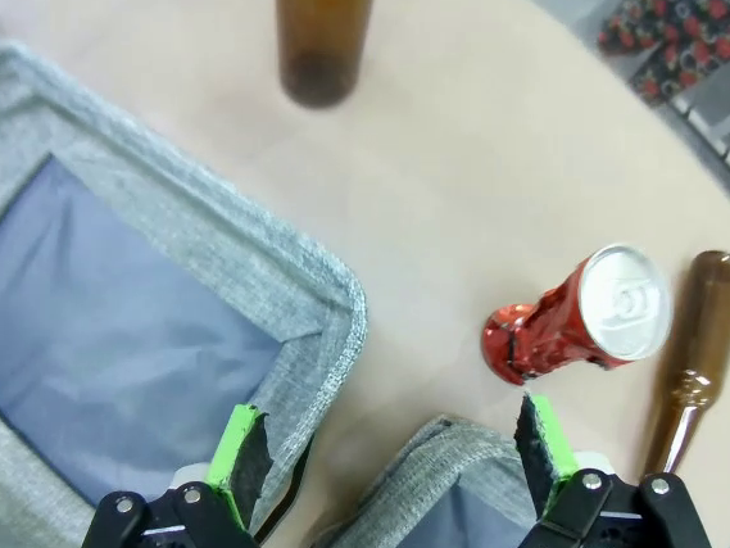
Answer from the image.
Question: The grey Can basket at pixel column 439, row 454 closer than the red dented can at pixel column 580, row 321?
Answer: No

